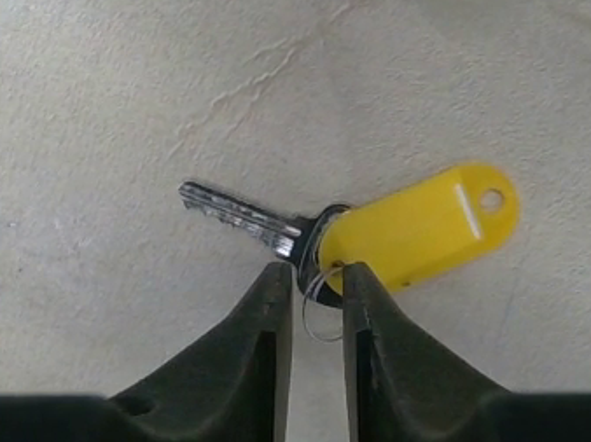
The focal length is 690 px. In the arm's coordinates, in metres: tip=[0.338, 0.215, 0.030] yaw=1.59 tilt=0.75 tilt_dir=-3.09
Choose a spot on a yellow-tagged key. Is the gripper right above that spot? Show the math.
Yellow-tagged key: pixel (424, 226)
Where the gripper would land: (319, 258)
Error right in the image ≈ 0.025 m
Error up in the image ≈ 0.008 m
Image right, in the arm's axes = (cos(yaw), sin(yaw)) = (cos(1.59), sin(1.59)) = (-0.019, 1.000)
Image up, in the arm's axes = (-sin(yaw), cos(yaw)) = (-1.000, -0.019)
Move = error right × image right + error up × image up = 0.025 × (-0.019, 1.000) + 0.008 × (-1.000, -0.019) = (-0.008, 0.025) m
New position = tip + move = (0.338, 0.215) + (-0.008, 0.025) = (0.330, 0.240) m
Distance to move = √((-0.008)² + 0.025²) = 0.026 m
Lined up (within 0.02 m)? 0.026 ≥ 0.02, so no
